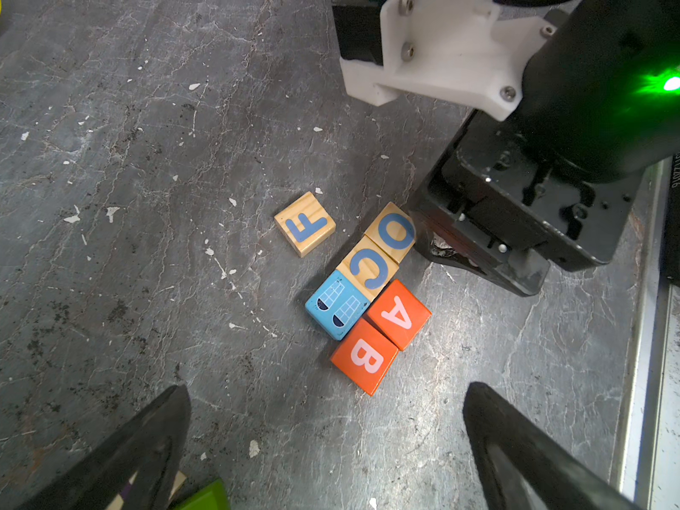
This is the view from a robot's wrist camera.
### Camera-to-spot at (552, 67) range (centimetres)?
Approximately 9.5 cm.

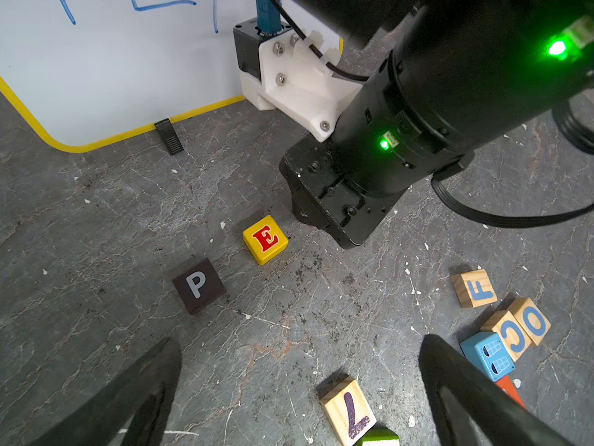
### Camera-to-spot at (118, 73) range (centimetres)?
Approximately 19.3 cm.

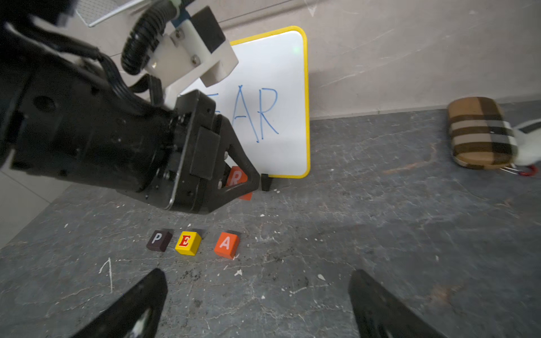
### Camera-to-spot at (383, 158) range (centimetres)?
Approximately 33.8 cm.

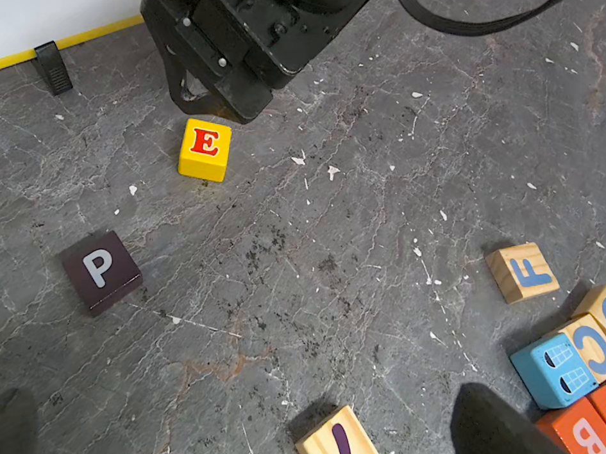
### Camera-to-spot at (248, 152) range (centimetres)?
Approximately 28.4 cm.

